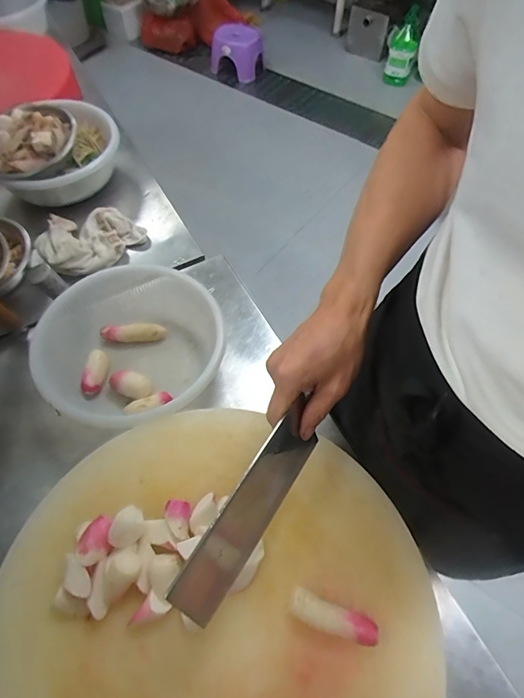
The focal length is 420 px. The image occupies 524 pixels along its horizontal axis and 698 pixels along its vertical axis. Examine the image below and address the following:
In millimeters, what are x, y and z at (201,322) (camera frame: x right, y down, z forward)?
(-97, -42, 674)

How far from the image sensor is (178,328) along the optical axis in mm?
664

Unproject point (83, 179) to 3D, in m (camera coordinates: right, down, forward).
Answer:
(-0.315, -0.300, 0.746)

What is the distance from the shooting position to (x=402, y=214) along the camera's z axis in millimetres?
414

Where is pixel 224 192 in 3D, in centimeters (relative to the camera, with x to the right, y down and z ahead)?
(-17.7, -73.6, 198.3)

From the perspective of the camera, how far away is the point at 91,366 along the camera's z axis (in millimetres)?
588

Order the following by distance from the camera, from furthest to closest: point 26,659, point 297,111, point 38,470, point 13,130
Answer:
point 297,111, point 13,130, point 38,470, point 26,659

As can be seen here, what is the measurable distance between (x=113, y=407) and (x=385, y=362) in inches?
15.14

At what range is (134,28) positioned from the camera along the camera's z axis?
2.277 meters

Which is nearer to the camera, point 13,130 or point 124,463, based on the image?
point 124,463

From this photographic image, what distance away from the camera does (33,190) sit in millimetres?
713

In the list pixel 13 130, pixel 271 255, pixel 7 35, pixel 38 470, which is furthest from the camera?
pixel 271 255

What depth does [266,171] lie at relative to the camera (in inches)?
82.88

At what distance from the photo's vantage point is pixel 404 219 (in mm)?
414

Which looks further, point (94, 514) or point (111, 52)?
point (111, 52)

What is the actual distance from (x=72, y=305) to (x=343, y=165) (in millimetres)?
1965

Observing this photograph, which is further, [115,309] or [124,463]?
[115,309]

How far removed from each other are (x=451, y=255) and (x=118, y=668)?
0.463m

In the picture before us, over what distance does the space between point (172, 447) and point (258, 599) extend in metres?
0.182

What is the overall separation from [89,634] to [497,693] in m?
0.417

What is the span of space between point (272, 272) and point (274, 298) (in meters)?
0.110

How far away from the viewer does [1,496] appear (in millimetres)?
536

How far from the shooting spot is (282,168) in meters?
2.118
